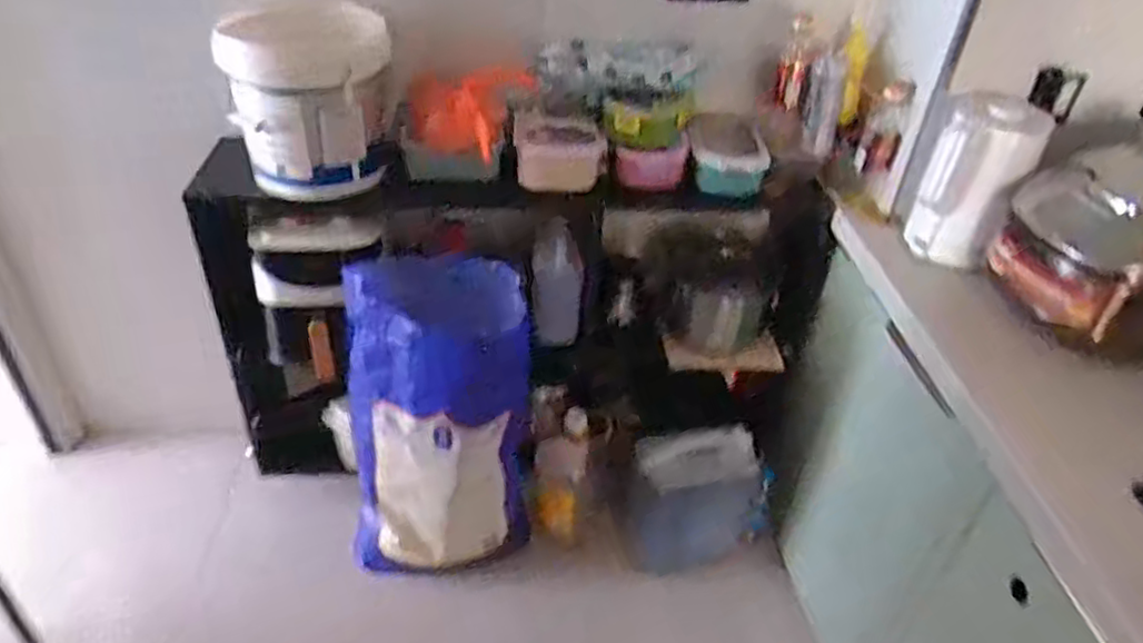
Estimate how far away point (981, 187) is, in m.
1.101
